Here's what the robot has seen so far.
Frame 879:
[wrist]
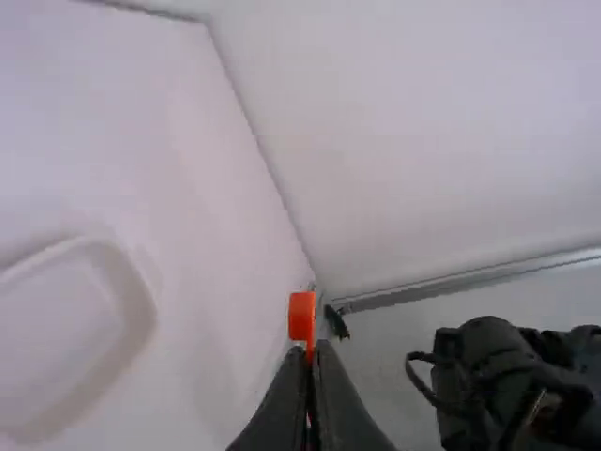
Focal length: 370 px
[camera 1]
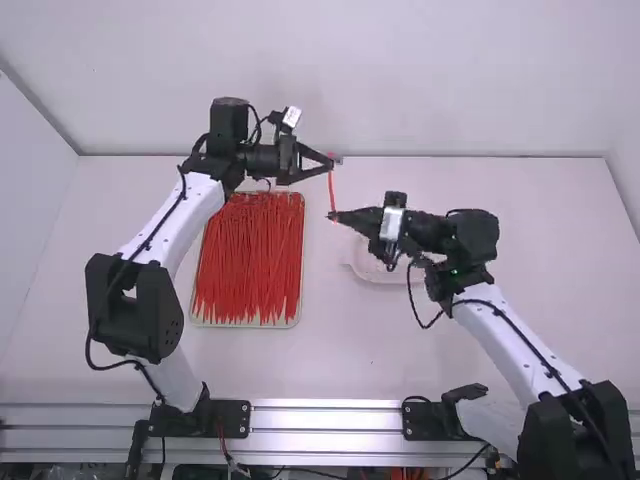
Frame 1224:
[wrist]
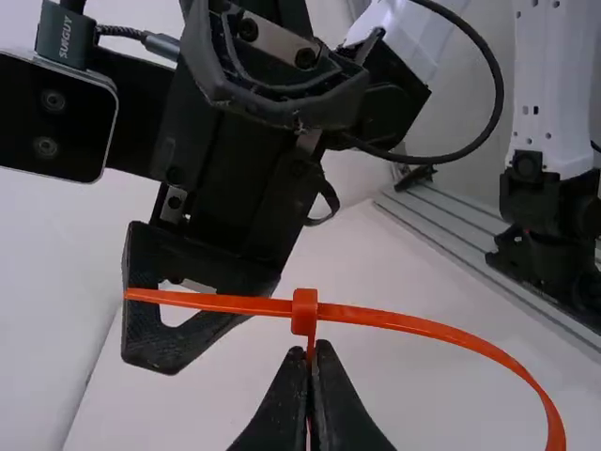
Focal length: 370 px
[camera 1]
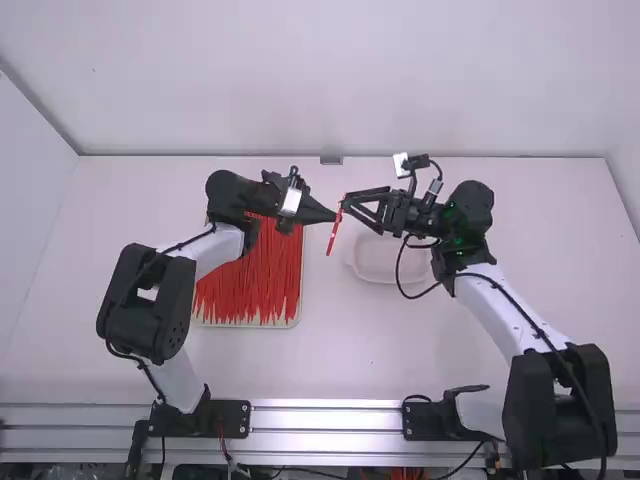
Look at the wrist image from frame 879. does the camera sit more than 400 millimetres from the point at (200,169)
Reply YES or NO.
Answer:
YES
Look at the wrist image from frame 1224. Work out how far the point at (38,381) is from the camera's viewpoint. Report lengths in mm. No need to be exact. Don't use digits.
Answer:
five hundred seventy-six millimetres
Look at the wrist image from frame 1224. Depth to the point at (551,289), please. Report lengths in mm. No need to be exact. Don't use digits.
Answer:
four hundred twenty-eight millimetres
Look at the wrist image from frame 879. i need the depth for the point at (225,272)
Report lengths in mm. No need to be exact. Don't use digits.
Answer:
six hundred forty-six millimetres
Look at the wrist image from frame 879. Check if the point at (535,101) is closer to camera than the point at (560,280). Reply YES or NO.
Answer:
YES
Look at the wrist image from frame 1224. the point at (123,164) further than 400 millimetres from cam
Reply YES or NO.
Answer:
NO
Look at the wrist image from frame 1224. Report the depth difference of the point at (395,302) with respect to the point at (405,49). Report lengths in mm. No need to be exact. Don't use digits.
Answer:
three hundred thirty-one millimetres
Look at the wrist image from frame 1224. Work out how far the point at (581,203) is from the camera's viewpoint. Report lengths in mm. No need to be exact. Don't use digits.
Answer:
three hundred fifty-five millimetres
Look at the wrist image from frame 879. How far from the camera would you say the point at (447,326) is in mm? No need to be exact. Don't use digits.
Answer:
nine hundred sixty-eight millimetres
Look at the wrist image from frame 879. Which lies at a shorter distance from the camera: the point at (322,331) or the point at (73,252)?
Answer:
the point at (73,252)
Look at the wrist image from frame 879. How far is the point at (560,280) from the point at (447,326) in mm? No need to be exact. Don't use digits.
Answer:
two hundred eighty-seven millimetres
